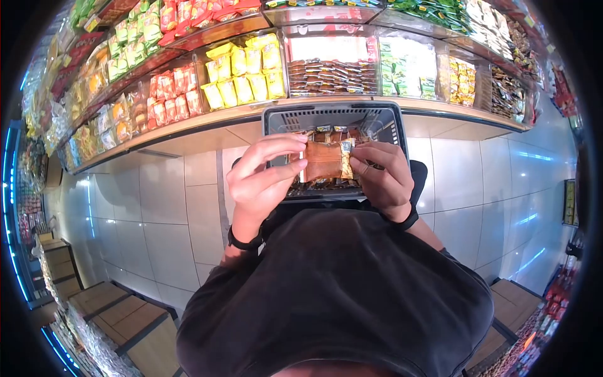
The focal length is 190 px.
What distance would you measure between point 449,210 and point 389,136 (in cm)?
93.8

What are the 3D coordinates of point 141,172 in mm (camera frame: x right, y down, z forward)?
(-1321, -140, 1265)

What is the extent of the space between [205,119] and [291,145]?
58.2 centimetres

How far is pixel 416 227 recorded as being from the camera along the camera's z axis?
1.033ft

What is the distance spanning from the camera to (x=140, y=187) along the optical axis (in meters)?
1.274

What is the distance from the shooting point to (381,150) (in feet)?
0.687

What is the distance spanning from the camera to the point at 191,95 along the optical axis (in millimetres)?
555

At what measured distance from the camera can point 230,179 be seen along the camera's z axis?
21.8cm

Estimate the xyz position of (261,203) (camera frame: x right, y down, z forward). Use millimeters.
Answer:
(-44, 19, 250)

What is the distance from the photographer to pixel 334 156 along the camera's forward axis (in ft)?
0.748

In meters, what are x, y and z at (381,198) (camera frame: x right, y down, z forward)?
(0.120, 0.014, 0.252)

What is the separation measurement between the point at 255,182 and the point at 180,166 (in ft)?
4.291

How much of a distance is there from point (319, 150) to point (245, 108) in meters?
0.473

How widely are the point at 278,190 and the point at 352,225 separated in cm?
17.9

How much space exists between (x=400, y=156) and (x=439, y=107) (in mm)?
609

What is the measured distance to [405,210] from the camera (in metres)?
0.305

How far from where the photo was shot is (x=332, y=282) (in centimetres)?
21.5

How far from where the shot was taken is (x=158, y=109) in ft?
1.863
